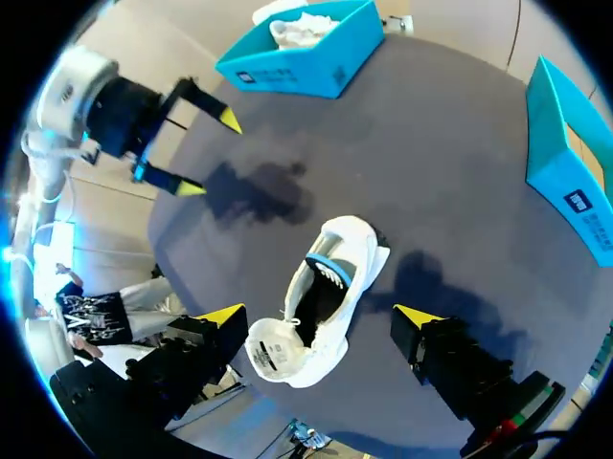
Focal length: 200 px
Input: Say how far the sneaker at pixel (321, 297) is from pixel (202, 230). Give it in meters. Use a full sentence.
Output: Measured point to point, the sneaker at pixel (321, 297) and pixel (202, 230) are 0.365 meters apart.
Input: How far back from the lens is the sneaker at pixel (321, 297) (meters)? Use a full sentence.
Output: The sneaker at pixel (321, 297) appears at a camera distance of 0.262 meters.
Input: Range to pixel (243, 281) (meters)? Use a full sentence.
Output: Pixel (243, 281) is at a depth of 0.381 meters.
